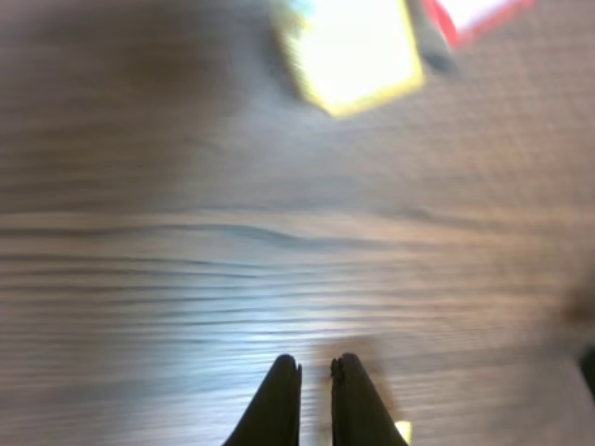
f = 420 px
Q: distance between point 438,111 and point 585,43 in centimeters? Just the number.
6.3
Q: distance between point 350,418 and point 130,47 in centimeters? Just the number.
12.5
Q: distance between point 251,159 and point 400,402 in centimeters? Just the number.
14.2
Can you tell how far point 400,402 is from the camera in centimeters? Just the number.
20.7
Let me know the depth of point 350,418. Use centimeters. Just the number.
6.6
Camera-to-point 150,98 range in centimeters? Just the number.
14.0
